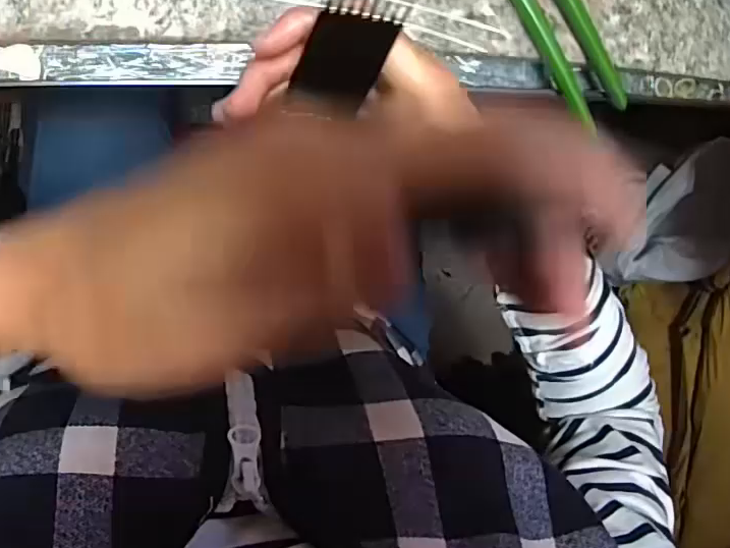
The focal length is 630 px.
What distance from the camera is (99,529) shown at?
0.178 meters

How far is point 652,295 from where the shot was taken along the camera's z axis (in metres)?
1.150

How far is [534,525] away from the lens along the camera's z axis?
22.3 cm

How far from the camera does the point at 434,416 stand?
0.246 metres

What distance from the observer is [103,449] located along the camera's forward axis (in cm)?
20.2

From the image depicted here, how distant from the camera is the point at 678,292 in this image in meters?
1.138

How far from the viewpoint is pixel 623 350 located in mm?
353

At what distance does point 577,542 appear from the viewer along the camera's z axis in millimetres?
214
